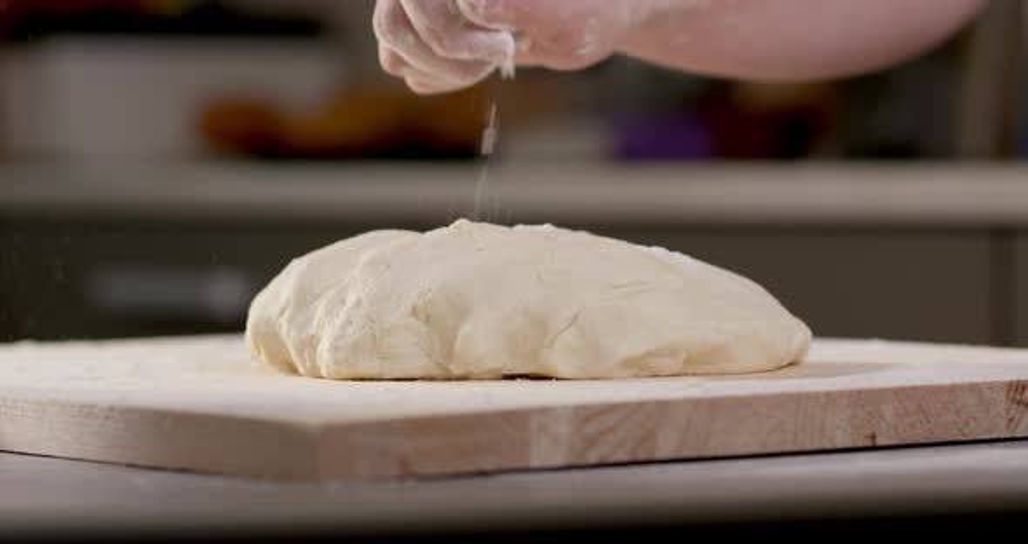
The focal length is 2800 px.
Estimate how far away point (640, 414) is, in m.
1.16
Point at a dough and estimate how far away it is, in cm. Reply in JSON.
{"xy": [513, 309], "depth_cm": 128.2}
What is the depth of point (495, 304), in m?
1.28
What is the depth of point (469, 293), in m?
1.29
